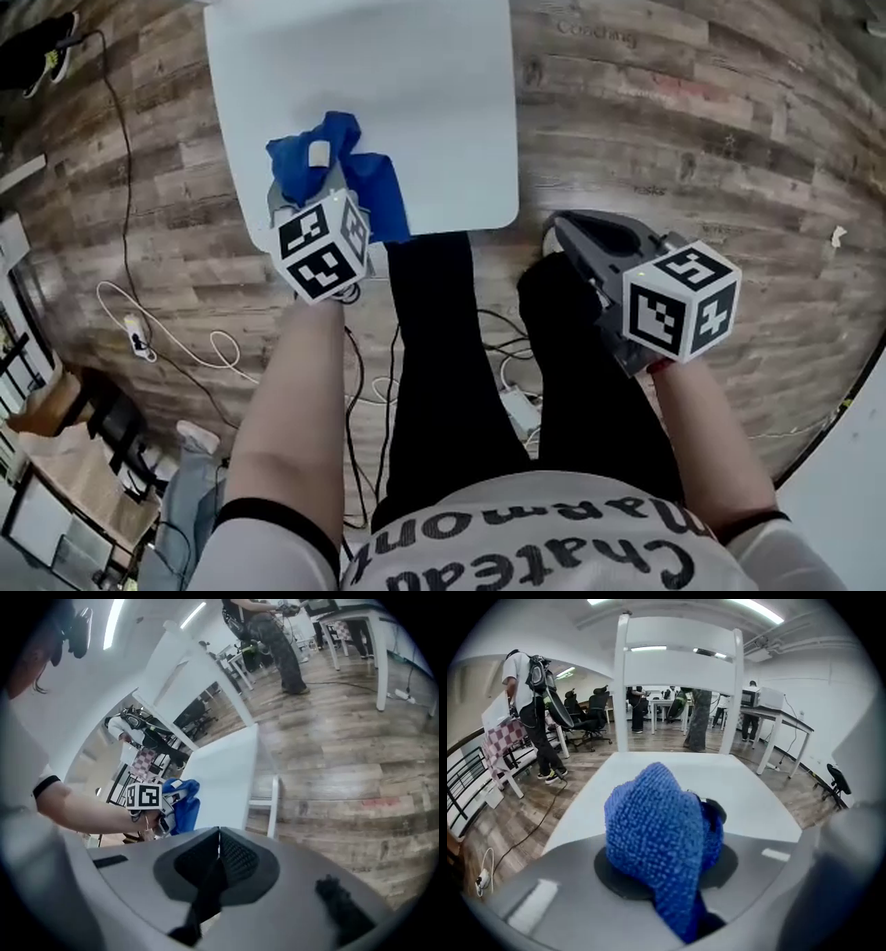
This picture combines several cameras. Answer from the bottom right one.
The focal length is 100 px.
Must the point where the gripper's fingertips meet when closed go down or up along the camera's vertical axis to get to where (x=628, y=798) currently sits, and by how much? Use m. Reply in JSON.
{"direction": "up", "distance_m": 0.036}

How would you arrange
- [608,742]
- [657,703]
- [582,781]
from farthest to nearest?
[657,703]
[608,742]
[582,781]

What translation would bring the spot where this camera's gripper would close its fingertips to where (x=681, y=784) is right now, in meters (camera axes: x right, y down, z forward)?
(0.026, -0.032, 0.082)

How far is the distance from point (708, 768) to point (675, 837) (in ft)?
0.70

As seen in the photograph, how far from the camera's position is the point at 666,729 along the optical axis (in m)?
2.84

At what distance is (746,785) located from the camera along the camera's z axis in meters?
0.19

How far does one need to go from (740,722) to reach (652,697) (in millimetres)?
4349

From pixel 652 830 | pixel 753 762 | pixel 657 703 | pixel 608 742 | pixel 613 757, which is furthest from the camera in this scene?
pixel 657 703

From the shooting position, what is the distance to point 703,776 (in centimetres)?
21.5

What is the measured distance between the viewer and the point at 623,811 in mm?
66

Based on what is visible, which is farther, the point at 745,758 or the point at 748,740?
the point at 748,740

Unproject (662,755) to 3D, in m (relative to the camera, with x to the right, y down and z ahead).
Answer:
(-0.001, -0.050, 0.295)

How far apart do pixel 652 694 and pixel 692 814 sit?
6041 millimetres

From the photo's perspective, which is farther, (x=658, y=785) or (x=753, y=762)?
(x=753, y=762)

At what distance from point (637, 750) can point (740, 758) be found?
5.228 ft

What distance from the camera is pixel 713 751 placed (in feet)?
5.01

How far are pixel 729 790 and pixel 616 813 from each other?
19.6cm

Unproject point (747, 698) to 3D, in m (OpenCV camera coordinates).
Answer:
(1.246, -1.105, 1.062)

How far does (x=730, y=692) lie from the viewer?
222 mm

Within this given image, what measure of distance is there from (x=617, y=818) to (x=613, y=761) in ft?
0.72

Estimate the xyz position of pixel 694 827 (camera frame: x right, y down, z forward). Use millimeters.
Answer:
(23, 39, 67)

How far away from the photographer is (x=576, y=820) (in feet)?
0.38

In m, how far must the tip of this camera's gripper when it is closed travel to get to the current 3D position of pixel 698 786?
0.10

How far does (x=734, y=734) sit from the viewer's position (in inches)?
11.21

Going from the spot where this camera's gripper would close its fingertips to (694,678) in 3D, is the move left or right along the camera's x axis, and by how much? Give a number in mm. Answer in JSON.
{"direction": "right", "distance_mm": 77}

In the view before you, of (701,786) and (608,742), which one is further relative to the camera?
(608,742)

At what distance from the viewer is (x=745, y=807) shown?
144mm
